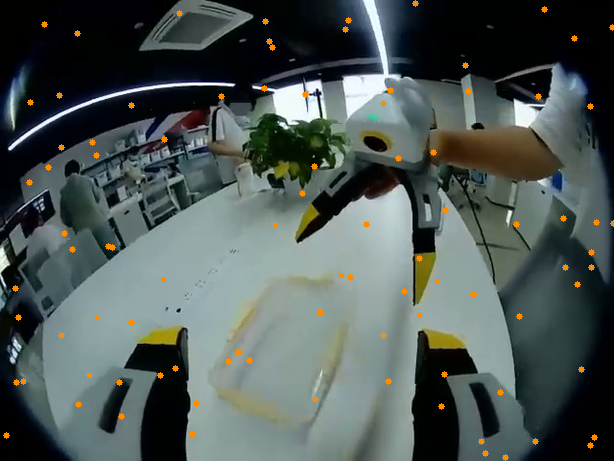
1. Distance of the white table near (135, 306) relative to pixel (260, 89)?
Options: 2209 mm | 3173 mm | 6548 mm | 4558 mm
6548 mm
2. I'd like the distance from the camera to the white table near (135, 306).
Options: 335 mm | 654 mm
335 mm
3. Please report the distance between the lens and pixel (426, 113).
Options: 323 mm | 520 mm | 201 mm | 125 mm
125 mm
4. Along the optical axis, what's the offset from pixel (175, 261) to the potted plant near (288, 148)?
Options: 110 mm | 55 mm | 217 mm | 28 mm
110 mm
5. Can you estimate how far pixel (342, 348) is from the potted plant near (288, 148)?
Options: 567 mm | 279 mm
567 mm
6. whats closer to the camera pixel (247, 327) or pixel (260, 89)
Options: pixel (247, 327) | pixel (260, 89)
pixel (247, 327)
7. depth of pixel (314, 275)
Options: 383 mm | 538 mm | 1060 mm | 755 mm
383 mm
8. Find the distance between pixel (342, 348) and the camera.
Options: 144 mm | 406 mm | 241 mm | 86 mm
241 mm
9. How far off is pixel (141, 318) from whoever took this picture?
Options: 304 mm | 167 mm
304 mm
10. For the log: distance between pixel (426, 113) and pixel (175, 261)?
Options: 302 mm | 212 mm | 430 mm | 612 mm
612 mm
